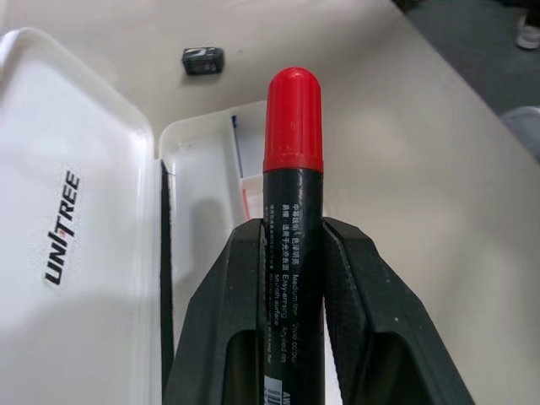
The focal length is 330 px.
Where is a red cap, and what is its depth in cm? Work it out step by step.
Position in the image: (293, 118)
Endpoints: (266, 118), (322, 120)
Apparent size = √((322 - 266)² + (120 - 118)²) = 56 px
Physical size ≈ 1.7 cm
Distance from the camera = focal length × physical size / apparent size = 330 × 1.7 / 56 = 10.0 cm
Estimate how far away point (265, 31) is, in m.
0.29
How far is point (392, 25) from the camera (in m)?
0.27
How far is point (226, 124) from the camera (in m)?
0.23
